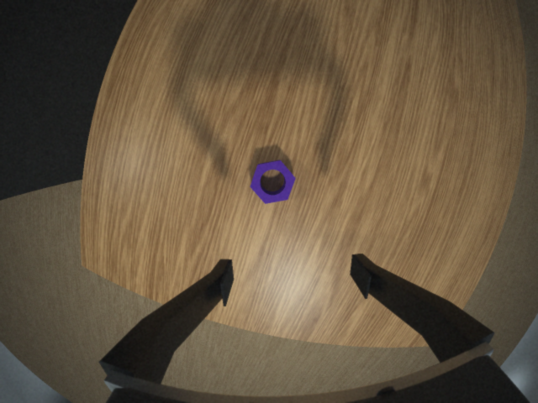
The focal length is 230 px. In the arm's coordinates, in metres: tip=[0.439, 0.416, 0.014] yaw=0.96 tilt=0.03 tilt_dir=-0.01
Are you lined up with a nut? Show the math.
Nut: at (272, 194)
Going straight down, the gripper lands at: (284, 229)
Offset right in the image ≈ -0.010 m
Offset up in the image ≈ 0.036 m
Image right, in the arm's axes = (cos(yaw), sin(yaw)) = (cos(0.96), sin(0.96)) = (0.574, 0.819)
Image up, in the arm's axes = (-sin(yaw), cos(yaw)) = (-0.819, 0.574)
Move = offset right · image right + offset up · image up = -0.010 · (0.574, 0.819) + 0.036 · (-0.819, 0.574) = (-0.035, 0.012) m
Target = tip + move = (0.439, 0.416) + (-0.035, 0.012) = (0.404, 0.428) m
Length of the move = √((-0.035)² + 0.012²) = 0.037 m
Lined up (within 0.02 m)? 0.037 ≥ 0.02, so no
